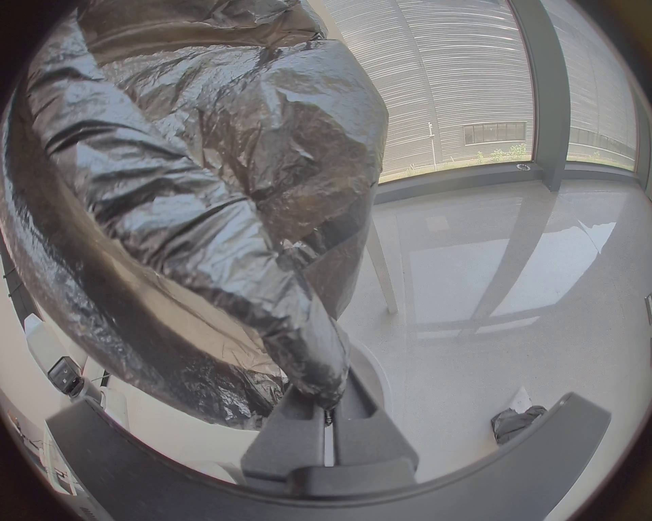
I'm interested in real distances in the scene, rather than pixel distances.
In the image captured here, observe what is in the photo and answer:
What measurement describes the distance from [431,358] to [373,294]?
0.823 ft

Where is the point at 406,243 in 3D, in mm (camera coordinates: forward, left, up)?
(594, -293, 60)

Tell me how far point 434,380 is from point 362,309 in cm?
27.7

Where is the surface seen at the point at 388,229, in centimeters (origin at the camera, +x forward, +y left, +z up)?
(67.5, -25.5, 12.3)

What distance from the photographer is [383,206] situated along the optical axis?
0.78 meters

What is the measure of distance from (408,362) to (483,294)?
276 mm

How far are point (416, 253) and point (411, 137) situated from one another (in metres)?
0.49

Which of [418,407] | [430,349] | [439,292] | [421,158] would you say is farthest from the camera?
[421,158]

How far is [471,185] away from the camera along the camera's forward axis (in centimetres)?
59.7

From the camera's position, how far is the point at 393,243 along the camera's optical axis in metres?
0.62

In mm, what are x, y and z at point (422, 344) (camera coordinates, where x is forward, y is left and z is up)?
(380, -246, -212)

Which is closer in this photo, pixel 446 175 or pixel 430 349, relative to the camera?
pixel 430 349

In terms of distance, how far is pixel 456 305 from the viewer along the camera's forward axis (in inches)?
15.55

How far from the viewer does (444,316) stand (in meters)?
0.40

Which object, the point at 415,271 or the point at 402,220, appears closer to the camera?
the point at 415,271

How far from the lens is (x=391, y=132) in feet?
1.97

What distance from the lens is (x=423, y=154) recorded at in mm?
635

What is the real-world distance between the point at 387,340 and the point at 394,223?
463mm

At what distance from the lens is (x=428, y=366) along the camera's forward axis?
0.34 meters

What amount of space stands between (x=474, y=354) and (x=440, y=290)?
0.638ft

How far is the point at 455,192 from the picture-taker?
24.97 inches

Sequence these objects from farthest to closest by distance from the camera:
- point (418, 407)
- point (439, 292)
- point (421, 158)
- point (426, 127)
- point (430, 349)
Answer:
point (421, 158) → point (426, 127) → point (439, 292) → point (430, 349) → point (418, 407)
